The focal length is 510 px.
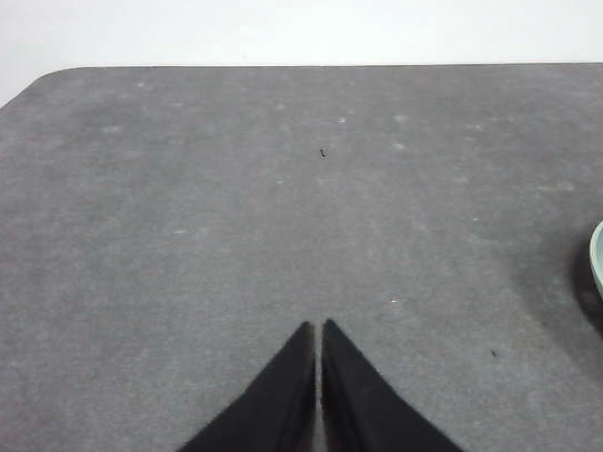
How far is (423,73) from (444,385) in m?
0.521

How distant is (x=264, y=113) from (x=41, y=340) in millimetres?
346

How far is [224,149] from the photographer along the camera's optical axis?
483mm

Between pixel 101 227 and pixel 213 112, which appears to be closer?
pixel 101 227

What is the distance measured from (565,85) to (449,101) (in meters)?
0.175

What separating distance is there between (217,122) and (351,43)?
26.0cm

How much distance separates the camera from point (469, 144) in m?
0.493

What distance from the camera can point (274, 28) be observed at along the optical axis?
67.1 cm

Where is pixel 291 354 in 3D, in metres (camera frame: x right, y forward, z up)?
(-0.002, 0.103, -0.026)

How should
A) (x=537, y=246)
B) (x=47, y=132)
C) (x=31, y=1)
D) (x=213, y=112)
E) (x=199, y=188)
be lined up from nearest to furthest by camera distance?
(x=537, y=246) → (x=199, y=188) → (x=47, y=132) → (x=213, y=112) → (x=31, y=1)

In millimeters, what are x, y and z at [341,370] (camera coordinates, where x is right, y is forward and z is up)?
(8, 95, -27)

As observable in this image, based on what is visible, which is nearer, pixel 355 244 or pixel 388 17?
pixel 355 244

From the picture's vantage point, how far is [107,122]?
21.00 inches

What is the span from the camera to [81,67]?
0.685 meters

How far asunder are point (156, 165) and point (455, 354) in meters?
0.304

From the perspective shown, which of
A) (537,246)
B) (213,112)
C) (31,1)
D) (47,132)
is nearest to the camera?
(537,246)

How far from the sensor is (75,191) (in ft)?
1.362

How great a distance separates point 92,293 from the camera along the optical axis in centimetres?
31.4

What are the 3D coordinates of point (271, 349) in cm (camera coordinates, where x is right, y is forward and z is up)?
(-1.6, 27.6, -6.7)

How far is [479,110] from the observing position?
0.568 metres

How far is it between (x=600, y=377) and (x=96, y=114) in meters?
0.512

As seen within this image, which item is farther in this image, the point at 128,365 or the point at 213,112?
the point at 213,112

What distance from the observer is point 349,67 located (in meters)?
0.697
